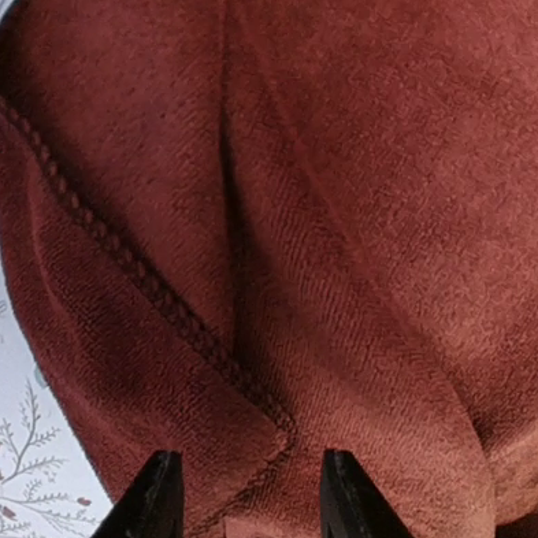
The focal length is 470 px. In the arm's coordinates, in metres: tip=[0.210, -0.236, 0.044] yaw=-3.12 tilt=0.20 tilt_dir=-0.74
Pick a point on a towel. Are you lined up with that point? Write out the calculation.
Towel: at (344, 175)
Spot straight below the gripper: (265, 409)
Gap right in the image ≈ 0.016 m
Gap up in the image ≈ 0.058 m
Image right, in the arm's axes = (cos(yaw), sin(yaw)) = (cos(-3.12), sin(-3.12)) = (-1.000, -0.022)
Image up, in the arm's axes = (-sin(yaw), cos(yaw)) = (0.022, -1.000)
Move = gap right · image right + gap up · image up = 0.016 · (-1.000, -0.022) + 0.058 · (0.022, -1.000) = (-0.015, -0.058) m
New position = tip + move = (0.210, -0.236) + (-0.015, -0.058) = (0.195, -0.294) m
Distance to move = √((-0.015)² + (-0.058)²) = 0.060 m
Lined up (within 0.02 m)? 0.060 ≥ 0.02, so no
